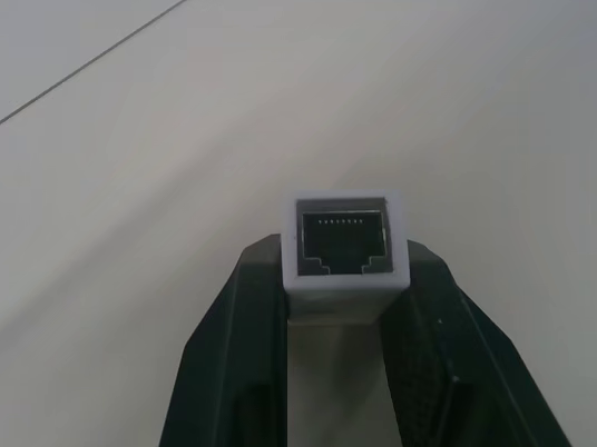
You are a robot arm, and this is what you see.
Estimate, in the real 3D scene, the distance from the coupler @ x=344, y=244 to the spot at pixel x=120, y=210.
Best guess: 0.070 m.
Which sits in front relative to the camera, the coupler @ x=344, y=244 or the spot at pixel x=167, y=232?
the coupler @ x=344, y=244
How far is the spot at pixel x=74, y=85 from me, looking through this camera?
It's 0.138 m away.
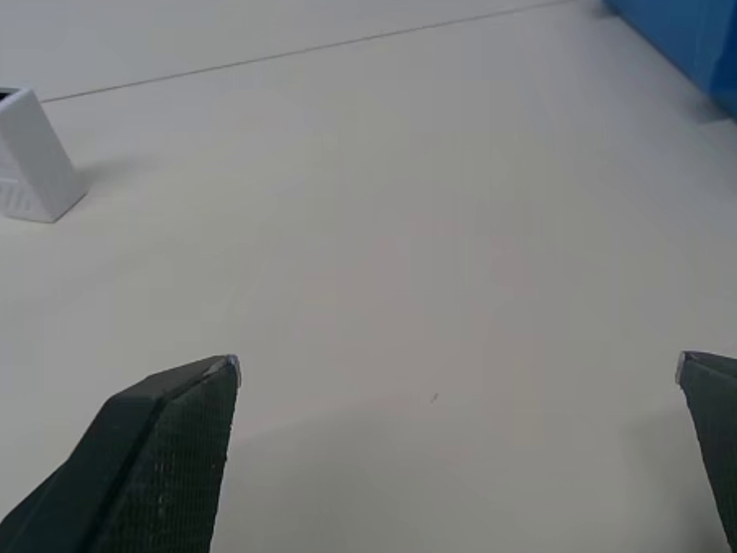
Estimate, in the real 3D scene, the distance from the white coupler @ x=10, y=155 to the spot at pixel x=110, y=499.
Best guess: 0.158 m.
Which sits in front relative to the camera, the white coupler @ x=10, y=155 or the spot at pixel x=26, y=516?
the spot at pixel x=26, y=516
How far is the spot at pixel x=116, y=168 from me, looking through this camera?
It's 0.224 m away.
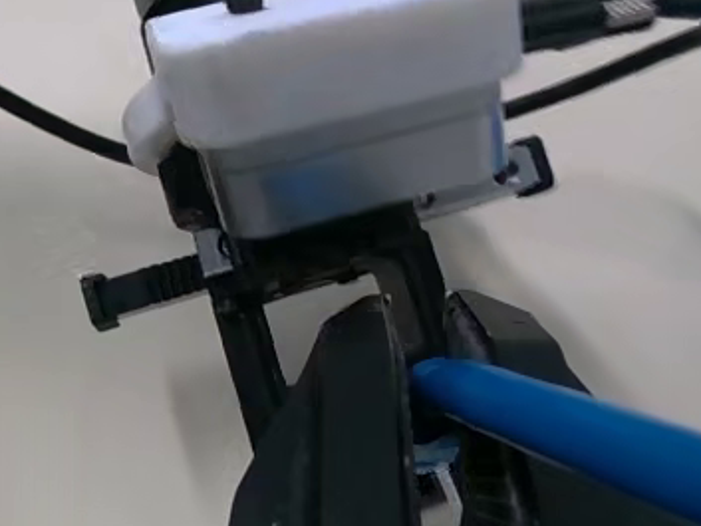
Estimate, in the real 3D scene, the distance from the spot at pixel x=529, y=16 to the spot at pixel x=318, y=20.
Best guess: 0.039 m.
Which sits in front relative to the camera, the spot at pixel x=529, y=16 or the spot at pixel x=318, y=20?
the spot at pixel x=318, y=20
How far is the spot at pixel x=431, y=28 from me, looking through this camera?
It's 0.098 m away.
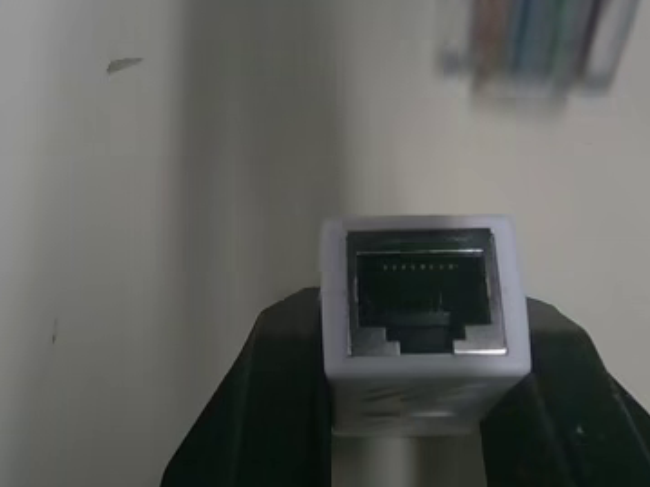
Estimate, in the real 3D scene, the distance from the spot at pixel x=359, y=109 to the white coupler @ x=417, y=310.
Best guess: 0.056 m.
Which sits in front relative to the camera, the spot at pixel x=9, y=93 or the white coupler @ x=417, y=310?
the white coupler @ x=417, y=310
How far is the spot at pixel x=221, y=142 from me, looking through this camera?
It's 0.119 m away.
